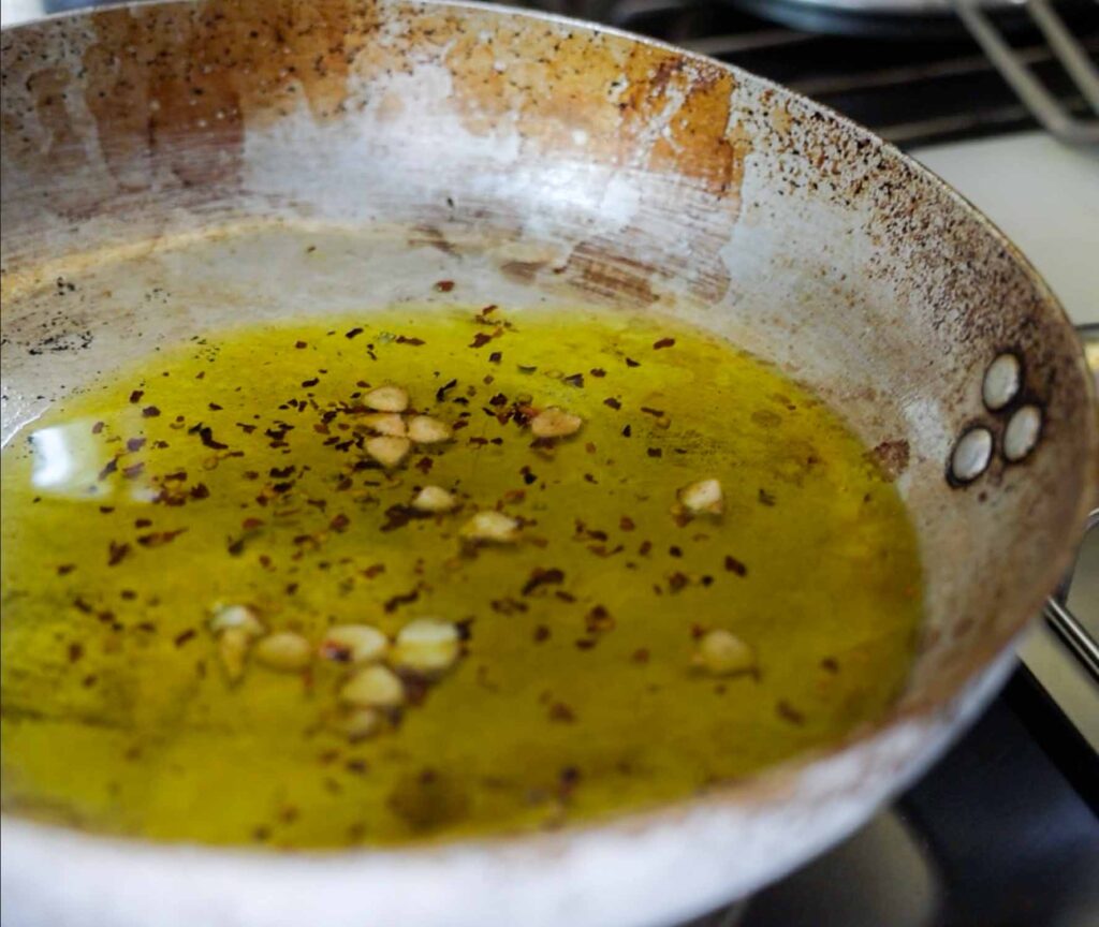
1. What's the distance to the chopped garlic piece at (426, 646) from the camera position? In mm, please.
438mm.
2. Compute the depth of the point at (565, 543) in camera coordinates. In mm, please.
468mm.
3. Please determine how far apart the chopped garlic piece at (426, 646) and the point at (565, 543) are. In mm, please.
49mm.
